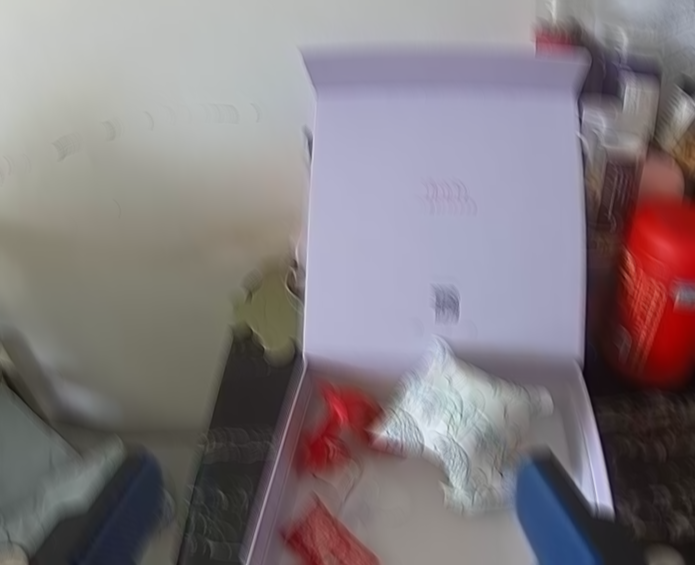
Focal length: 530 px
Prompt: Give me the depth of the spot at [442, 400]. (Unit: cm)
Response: approximately 33.9cm

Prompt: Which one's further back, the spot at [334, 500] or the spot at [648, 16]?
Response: the spot at [648, 16]

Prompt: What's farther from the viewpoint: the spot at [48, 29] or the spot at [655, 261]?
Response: the spot at [48, 29]

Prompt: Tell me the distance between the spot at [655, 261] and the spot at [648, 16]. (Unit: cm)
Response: approximately 26.8cm

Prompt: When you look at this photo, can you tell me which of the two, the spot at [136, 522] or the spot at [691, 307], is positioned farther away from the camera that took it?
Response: the spot at [691, 307]

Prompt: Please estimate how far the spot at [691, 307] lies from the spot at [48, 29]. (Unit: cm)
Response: approximately 69.9cm

